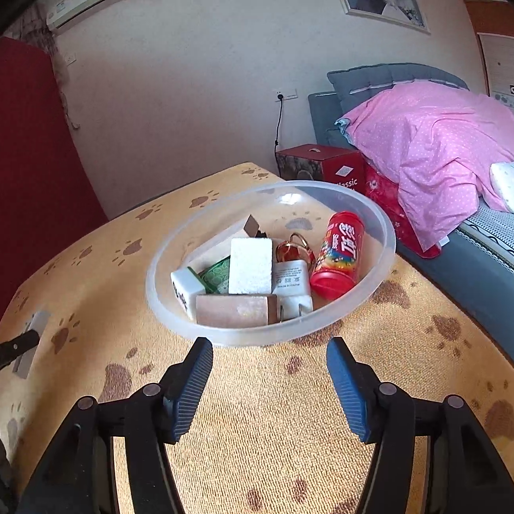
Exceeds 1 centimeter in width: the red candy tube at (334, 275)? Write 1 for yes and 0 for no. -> 1
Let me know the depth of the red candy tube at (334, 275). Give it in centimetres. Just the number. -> 16.3
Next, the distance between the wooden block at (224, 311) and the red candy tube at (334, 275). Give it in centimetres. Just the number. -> 7.7
